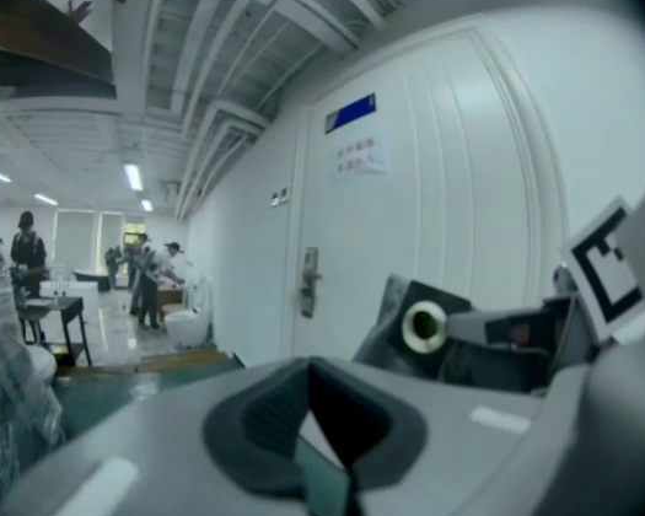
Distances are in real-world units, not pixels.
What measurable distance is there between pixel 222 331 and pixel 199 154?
2140 mm

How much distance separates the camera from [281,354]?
1.00 metres

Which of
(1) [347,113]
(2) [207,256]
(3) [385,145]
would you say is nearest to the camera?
(3) [385,145]

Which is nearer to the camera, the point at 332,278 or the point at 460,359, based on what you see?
the point at 460,359

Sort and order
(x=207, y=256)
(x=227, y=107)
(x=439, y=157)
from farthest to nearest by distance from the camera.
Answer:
1. (x=207, y=256)
2. (x=227, y=107)
3. (x=439, y=157)

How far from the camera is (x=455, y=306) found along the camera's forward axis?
177mm

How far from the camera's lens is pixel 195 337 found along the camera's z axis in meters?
2.17

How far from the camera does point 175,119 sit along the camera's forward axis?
1210 mm

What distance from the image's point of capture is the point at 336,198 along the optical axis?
78.2 centimetres

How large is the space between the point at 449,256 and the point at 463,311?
1.269 feet

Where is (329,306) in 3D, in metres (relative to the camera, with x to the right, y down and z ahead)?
(0.033, 0.208, 0.773)

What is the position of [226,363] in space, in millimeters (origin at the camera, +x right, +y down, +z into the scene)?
(-951, 1058, 1549)

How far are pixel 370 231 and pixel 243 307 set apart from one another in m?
1.28

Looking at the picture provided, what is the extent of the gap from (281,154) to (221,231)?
134.8 centimetres

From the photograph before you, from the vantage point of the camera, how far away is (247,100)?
129.9cm

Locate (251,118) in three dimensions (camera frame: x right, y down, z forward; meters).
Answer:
(-0.556, -1.146, 1.243)

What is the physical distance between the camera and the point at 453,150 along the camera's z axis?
46.7cm

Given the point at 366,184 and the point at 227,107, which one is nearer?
the point at 366,184

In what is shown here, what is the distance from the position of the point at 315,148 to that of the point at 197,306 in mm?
2709

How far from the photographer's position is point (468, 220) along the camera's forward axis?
0.45 meters

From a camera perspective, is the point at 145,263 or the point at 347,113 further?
the point at 145,263

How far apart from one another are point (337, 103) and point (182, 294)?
3807 mm

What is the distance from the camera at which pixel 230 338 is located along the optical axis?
1.73 meters
